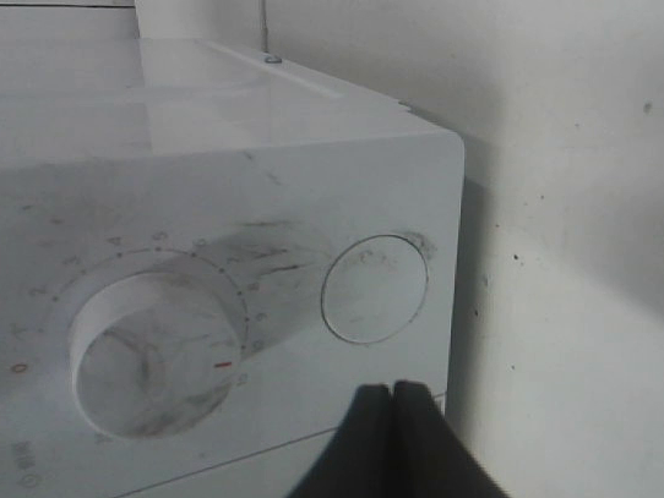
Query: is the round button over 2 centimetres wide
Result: yes
